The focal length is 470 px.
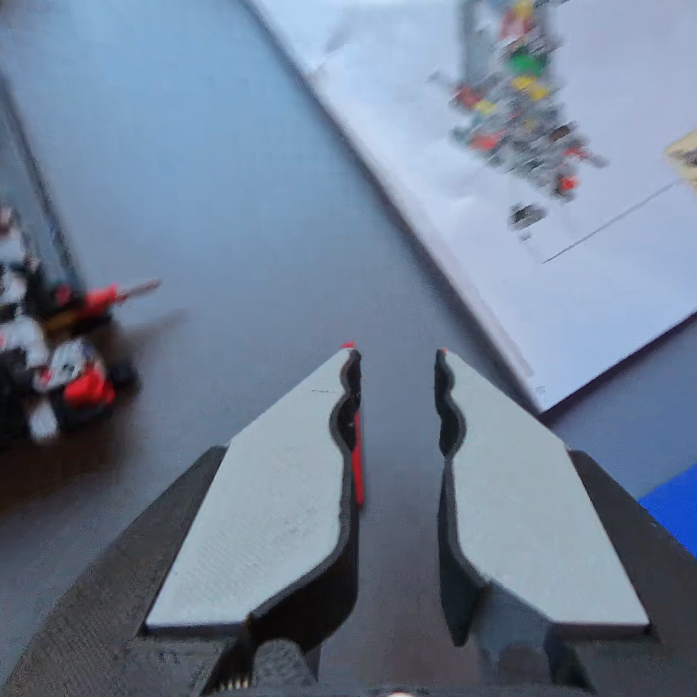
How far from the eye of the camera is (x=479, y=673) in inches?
6.17

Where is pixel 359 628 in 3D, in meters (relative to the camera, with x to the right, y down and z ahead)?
(0.004, 0.104, 0.164)

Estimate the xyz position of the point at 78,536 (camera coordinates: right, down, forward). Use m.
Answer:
(-0.098, 0.071, 0.179)

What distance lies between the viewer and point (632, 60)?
213 mm

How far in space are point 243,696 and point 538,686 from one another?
0.111 feet

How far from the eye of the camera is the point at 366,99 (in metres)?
0.214

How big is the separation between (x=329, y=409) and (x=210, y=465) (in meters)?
0.028

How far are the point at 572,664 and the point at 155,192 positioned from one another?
0.714 ft

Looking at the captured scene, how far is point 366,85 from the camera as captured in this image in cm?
21.5

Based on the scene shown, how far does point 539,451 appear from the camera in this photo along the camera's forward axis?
0.089m

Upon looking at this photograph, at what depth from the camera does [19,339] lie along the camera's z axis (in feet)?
0.561

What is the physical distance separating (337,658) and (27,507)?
12.7 centimetres

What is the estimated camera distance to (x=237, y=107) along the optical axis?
0.727ft

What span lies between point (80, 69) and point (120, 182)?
2.17 inches

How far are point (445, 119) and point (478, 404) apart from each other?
0.499 ft

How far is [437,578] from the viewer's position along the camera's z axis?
0.167 metres

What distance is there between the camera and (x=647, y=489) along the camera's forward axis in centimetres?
16.9

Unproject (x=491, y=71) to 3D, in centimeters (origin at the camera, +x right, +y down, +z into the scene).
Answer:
(6.4, -11.9, 21.5)
